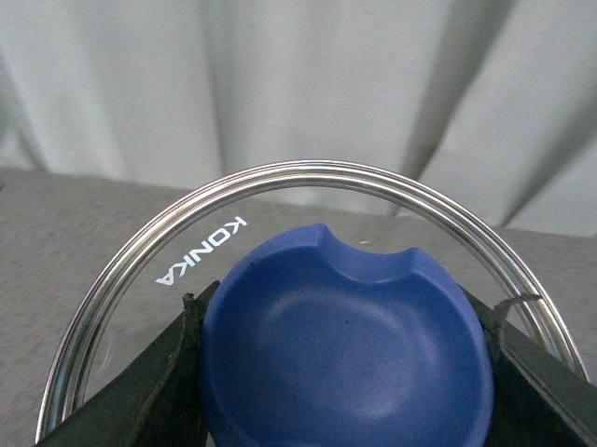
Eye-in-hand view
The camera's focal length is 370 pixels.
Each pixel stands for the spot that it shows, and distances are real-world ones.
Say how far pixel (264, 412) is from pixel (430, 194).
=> 108 mm
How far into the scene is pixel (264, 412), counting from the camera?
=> 75 mm
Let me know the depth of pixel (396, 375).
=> 80 mm
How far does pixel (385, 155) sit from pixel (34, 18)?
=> 311 mm
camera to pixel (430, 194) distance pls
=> 149 mm
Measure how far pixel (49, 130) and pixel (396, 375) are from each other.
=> 430 mm
